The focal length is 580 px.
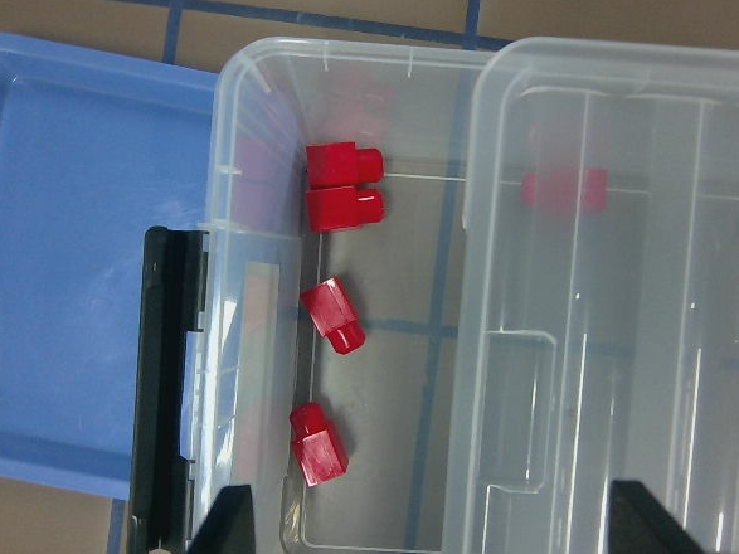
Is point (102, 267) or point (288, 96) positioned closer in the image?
point (288, 96)

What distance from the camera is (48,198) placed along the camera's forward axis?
471 mm

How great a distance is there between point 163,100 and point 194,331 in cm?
23.9

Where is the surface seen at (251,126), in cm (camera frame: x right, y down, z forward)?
(-6.5, -8.3, 32.4)

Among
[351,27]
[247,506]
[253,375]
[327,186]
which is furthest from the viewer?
[351,27]

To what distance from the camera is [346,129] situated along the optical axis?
41.2 cm

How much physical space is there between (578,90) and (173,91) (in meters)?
0.299

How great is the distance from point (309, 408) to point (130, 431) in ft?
0.485

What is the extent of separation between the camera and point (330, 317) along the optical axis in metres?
0.436

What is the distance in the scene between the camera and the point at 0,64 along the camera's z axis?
0.454 meters

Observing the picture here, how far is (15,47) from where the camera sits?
446 millimetres

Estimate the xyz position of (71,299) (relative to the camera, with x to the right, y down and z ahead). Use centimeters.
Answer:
(-23.8, 1.8, 47.1)

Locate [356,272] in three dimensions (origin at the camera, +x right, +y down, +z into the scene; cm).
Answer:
(-1.0, -0.3, 46.7)

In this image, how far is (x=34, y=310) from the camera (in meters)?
0.471

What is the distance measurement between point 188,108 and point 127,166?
67mm

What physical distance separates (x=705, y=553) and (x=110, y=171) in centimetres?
47.2

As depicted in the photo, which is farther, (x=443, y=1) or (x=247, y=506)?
(x=443, y=1)

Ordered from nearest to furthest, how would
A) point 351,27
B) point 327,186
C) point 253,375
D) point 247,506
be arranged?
point 247,506 → point 253,375 → point 327,186 → point 351,27

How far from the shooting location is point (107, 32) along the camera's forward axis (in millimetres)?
472

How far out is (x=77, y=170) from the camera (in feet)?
1.544

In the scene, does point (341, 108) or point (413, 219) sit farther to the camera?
point (413, 219)

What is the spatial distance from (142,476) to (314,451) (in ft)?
0.527

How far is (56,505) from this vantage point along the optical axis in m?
0.471
